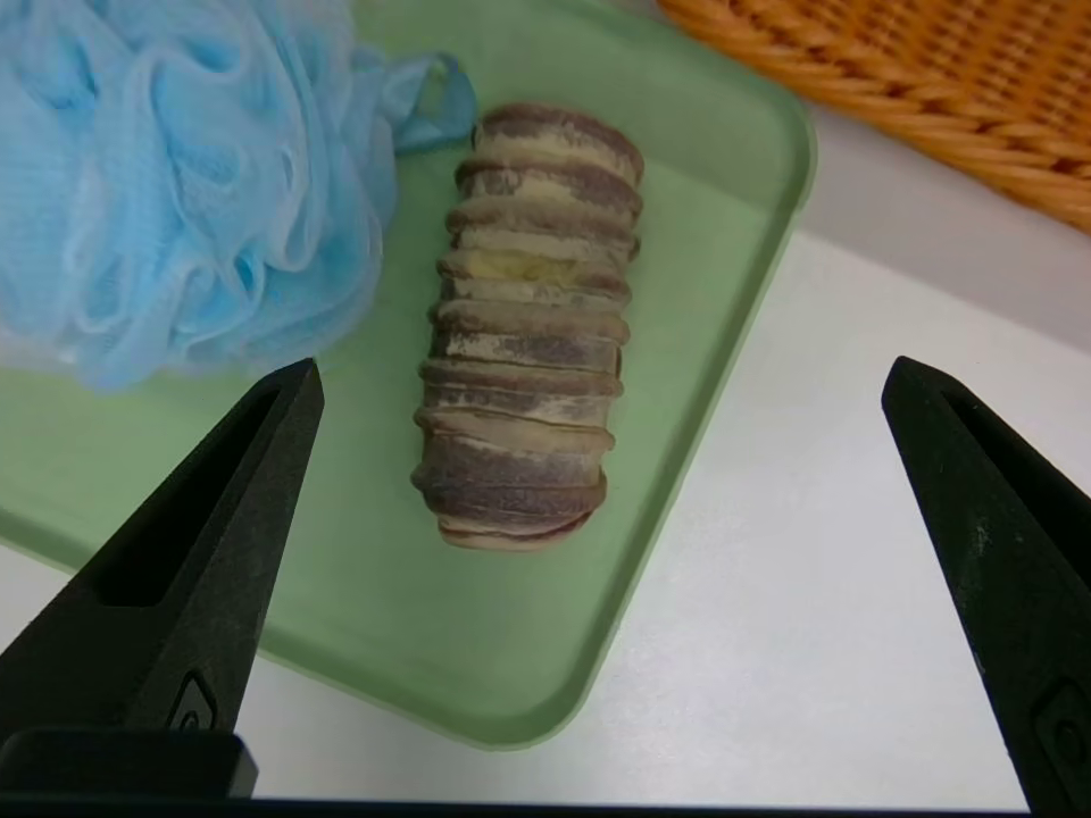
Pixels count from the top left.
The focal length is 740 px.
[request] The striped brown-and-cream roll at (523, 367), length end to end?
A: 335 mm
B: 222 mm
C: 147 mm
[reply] C: 147 mm
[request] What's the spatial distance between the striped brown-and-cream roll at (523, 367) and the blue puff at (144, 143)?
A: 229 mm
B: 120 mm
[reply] B: 120 mm
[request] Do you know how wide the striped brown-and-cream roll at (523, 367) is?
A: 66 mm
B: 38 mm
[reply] A: 66 mm
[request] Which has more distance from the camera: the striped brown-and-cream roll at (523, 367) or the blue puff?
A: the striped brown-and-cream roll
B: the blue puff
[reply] A: the striped brown-and-cream roll
